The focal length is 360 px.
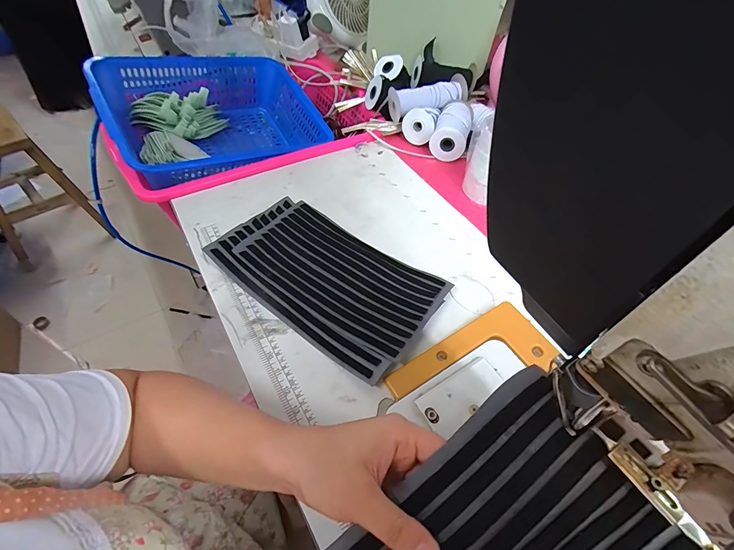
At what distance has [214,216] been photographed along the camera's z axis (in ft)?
1.897

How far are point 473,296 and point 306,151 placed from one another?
421 mm

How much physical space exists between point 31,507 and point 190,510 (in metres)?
0.221

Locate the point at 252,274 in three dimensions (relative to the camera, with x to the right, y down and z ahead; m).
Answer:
(-0.164, -0.001, 0.510)

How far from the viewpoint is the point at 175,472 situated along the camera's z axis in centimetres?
30.5

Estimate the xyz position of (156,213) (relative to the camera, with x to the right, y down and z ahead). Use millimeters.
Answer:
(-1017, -297, 1728)

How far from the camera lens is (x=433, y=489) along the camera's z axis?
0.726 feet

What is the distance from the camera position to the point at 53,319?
129.2 centimetres

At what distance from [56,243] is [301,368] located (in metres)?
1.789

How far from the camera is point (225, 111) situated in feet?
2.840

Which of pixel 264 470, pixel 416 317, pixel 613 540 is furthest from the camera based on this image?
pixel 416 317

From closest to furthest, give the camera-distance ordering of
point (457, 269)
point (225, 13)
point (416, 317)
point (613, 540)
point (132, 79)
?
point (613, 540) → point (416, 317) → point (457, 269) → point (132, 79) → point (225, 13)

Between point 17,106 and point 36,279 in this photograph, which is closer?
point 36,279

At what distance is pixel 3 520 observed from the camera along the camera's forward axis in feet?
0.597

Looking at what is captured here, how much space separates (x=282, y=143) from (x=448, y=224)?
465 mm

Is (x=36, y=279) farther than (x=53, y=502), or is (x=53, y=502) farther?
(x=36, y=279)

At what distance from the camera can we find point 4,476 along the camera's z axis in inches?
7.87

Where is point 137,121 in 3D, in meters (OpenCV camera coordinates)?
(-0.450, -0.301, 0.701)

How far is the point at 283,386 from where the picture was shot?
1.363 ft

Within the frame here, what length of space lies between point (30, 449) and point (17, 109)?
2.531 m

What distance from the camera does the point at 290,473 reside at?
0.232 m

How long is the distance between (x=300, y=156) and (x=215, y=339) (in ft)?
2.714
